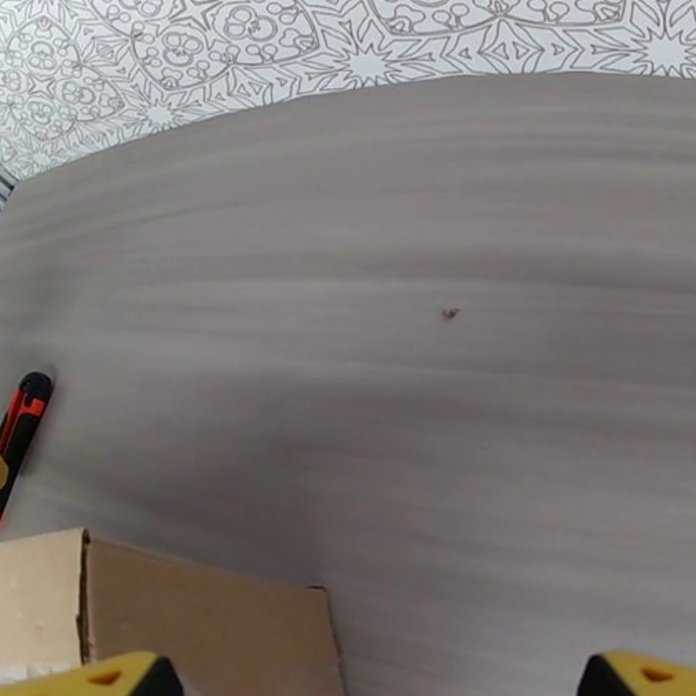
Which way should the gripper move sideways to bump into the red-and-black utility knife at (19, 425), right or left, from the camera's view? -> left
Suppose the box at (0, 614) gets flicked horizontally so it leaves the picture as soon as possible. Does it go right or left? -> left
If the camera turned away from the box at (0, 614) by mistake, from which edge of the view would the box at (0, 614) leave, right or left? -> left
